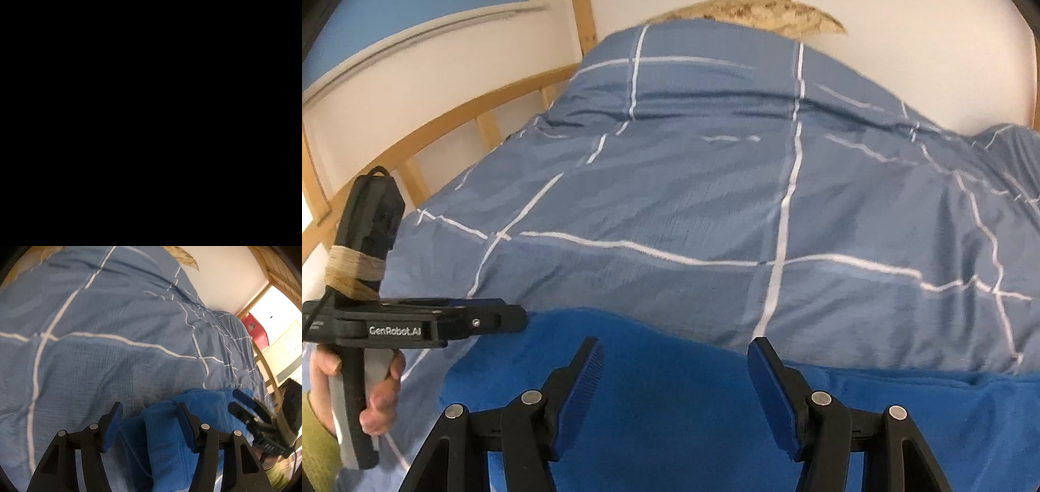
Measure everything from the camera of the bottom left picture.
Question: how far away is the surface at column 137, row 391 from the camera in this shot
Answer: Roughly 154mm

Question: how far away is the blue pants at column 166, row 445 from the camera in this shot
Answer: Roughly 95mm

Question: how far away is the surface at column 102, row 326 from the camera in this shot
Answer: Roughly 156mm

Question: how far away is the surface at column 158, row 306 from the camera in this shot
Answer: Roughly 271mm

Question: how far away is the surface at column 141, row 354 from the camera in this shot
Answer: Roughly 177mm

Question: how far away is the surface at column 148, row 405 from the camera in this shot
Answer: Roughly 153mm

